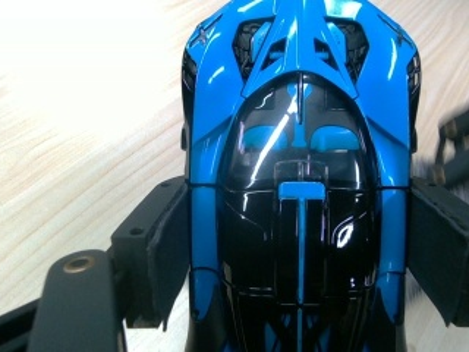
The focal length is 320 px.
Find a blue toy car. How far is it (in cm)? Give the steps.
Position in the image: (301, 69)
Opposite edges: (186, 175), (409, 175)
Span in pixels = 409 − 186 = 223 px
Real span ≈ 5.6 cm
Depth = focal length × real span ÷ span in pixels = 320 × 5.6 ÷ 223 = 8.0 cm
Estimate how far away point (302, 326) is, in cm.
7.3
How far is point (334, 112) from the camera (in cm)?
7.9
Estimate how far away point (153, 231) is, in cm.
6.6
